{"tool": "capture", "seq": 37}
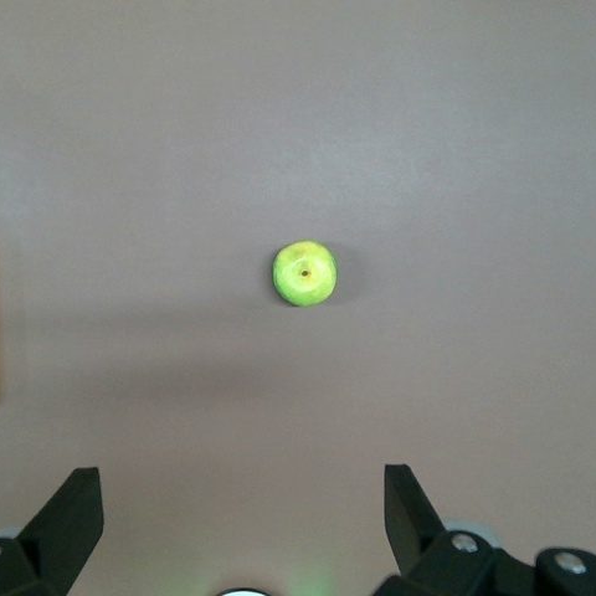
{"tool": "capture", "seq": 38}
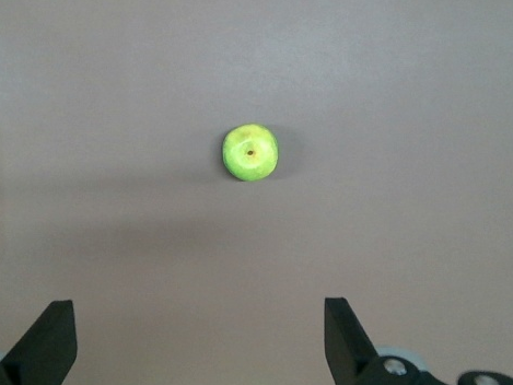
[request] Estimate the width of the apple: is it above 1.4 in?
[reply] Yes.
